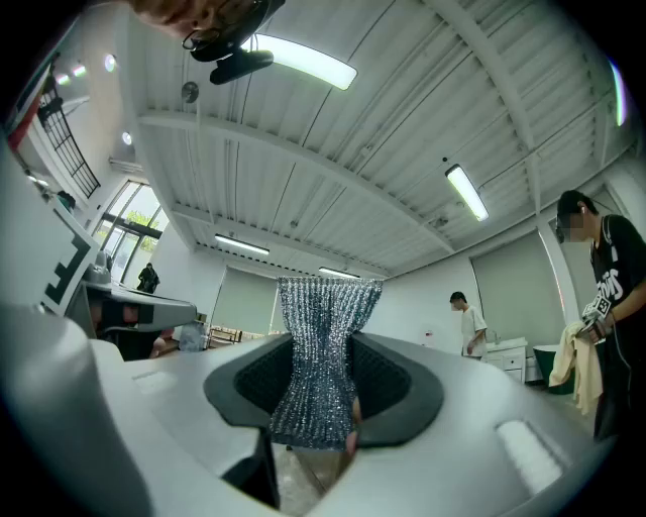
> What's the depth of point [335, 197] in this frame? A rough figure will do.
Approximately 201cm.
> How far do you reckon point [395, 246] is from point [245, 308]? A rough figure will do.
Approximately 412cm.
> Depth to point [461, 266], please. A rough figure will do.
Approximately 247cm.
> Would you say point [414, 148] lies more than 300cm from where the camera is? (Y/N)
N.
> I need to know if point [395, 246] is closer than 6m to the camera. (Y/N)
Y.
